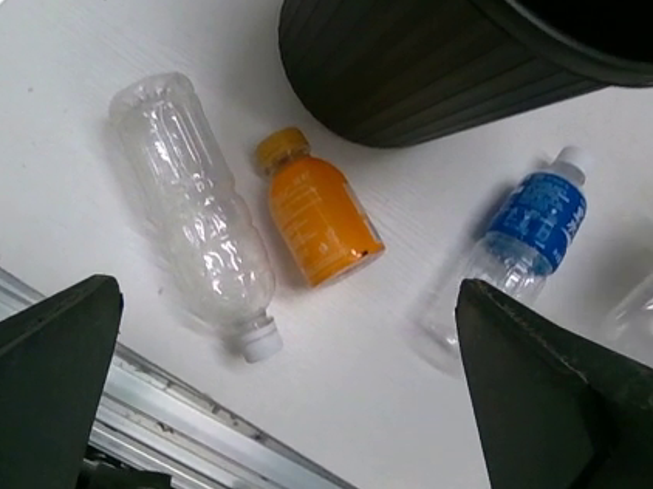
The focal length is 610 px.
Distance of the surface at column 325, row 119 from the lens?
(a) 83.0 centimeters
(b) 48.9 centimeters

(b)

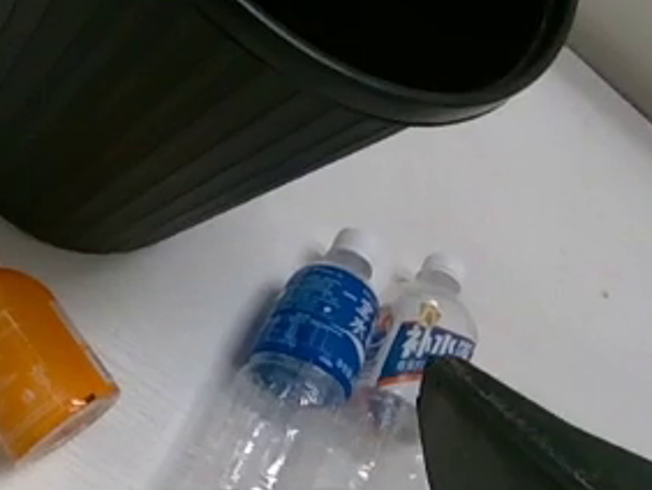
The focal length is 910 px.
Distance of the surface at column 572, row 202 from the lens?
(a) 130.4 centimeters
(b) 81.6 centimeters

(b)

